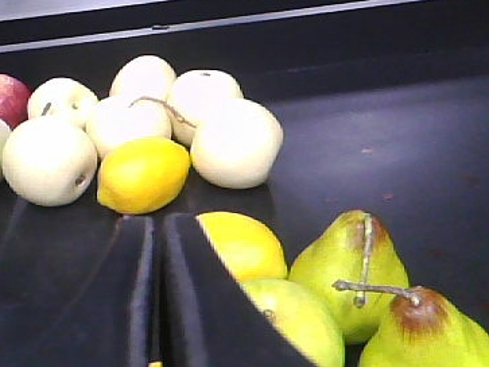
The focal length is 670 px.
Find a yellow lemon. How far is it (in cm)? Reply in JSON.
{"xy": [144, 176], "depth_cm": 57.1}
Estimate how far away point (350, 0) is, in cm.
91.5
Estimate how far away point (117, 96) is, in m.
0.675
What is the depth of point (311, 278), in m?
0.426
